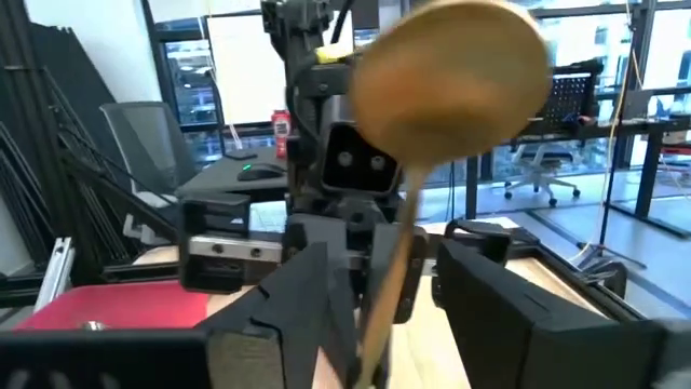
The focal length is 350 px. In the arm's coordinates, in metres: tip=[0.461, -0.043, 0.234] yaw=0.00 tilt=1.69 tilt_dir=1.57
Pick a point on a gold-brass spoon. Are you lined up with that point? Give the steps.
Gold-brass spoon: at (449, 88)
Spot straight below the gripper: (386, 255)
Gap right in the image ≈ 0.018 m
Gap up in the image ≈ -0.005 m, ignoring height (the point only appears above the landing spot because of the viewpoint)
Image right, in the arm's axes = (cos(yaw), sin(yaw)) = (cos(0.00), sin(0.00)) = (1.000, 0.000)
Image up, in the arm's axes = (-sin(yaw), cos(yaw)) = (0.000, 1.000)
Move = gap right * image right + gap up * image up = 0.018 * (1.000, 0.000) + (-0.005) * (0.000, 1.000) = (0.018, -0.005) m
Target = tip + move = (0.461, -0.043) + (0.018, -0.005) = (0.479, -0.048) m
Distance to move = sqrt(0.018^2 + (-0.005)^2) = 0.019 m
Lined up (within 0.02 m)? 0.019 < 0.02, so yes
